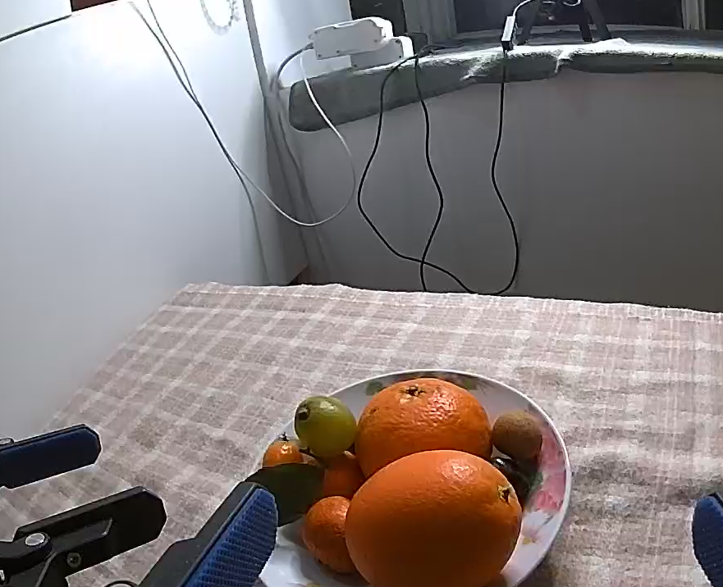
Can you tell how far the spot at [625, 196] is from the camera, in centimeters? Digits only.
58.9
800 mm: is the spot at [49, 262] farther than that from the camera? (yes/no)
no
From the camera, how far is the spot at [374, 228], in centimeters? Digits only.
76.8
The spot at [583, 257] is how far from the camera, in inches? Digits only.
26.2
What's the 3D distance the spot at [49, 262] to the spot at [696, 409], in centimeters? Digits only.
63.5
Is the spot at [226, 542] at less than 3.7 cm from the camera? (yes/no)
no
